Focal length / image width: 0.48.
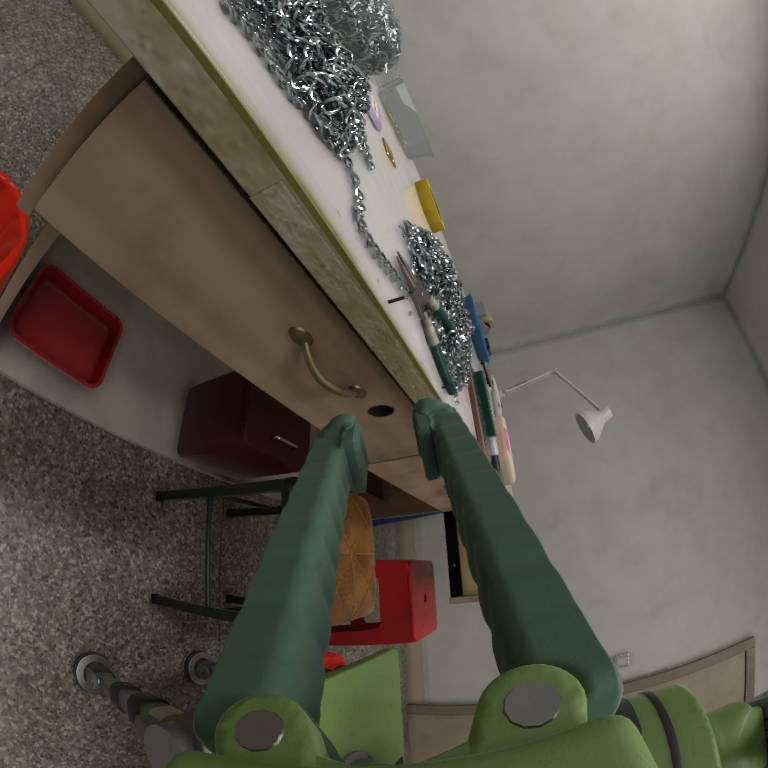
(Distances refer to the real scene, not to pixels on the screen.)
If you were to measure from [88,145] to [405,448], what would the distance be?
454 millimetres

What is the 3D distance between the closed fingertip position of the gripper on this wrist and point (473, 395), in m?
0.346

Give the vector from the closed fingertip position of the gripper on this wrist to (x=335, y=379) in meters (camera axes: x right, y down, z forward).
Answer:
(-0.046, -0.039, 0.090)

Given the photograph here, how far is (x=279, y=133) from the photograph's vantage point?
0.438ft

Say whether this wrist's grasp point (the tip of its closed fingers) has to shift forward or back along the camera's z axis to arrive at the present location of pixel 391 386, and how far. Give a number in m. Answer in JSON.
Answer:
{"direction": "forward", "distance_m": 0.105}

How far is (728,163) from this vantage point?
1.049m

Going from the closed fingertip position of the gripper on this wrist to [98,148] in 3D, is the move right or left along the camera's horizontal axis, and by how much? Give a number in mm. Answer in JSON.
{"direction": "left", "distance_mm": 143}

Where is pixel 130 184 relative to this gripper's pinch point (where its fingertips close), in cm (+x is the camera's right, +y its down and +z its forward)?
(-13.4, -13.7, -9.1)

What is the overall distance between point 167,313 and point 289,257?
10.6cm

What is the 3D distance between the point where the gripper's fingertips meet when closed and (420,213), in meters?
0.479

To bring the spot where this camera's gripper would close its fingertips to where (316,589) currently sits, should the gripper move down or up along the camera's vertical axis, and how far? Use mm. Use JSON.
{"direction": "down", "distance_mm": 25}

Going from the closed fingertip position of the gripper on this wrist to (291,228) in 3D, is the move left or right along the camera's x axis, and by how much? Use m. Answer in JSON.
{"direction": "left", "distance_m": 0.049}

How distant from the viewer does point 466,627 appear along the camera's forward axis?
1770 mm

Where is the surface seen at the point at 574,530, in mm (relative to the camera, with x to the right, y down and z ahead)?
(1071, 824, 1792)

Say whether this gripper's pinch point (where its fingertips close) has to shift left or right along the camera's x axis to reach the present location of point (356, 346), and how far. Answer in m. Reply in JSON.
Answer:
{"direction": "left", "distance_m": 0.025}

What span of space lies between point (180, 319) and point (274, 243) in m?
0.102

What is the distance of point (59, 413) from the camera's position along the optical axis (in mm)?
569

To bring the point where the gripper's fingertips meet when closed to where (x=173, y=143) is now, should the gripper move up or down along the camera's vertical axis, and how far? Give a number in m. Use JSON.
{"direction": "up", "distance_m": 0.146}

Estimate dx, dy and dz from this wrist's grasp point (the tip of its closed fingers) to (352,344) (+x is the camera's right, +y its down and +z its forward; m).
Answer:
(-0.027, -0.065, 0.047)

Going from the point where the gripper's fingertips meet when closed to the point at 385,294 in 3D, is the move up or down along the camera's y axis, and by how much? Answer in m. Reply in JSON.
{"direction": "up", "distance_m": 0.092}
